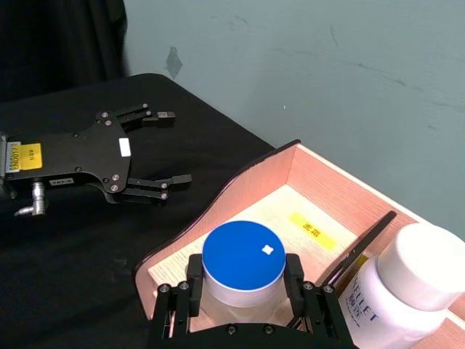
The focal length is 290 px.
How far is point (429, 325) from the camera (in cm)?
13.8
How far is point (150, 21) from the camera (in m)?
0.680
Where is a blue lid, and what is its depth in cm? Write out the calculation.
Pixel: (243, 254)
Edge pixels: (203, 255), (284, 255)
Apparent span = 284 - 203 = 81 px
Physical span ~ 4.3 cm
Distance = focal length * physical span / apparent span = 290 * 4.3 / 81 = 15.4 cm
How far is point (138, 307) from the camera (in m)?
0.286
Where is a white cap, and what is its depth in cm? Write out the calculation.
Pixel: (422, 263)
Edge pixels: (400, 300), (453, 234)
Apparent span = sqrt((453 - 400)**2 + (300 - 234)**2) = 85 px
Physical span ~ 4.1 cm
Distance = focal length * physical span / apparent span = 290 * 4.1 / 85 = 14.0 cm
